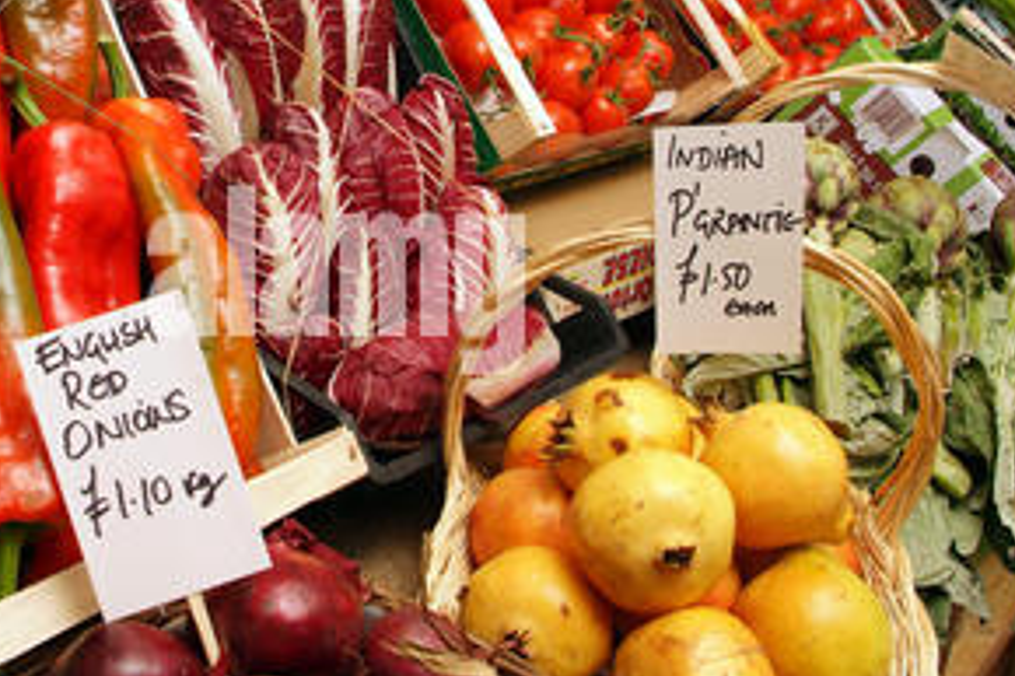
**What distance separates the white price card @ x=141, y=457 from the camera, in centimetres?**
~52.9 centimetres

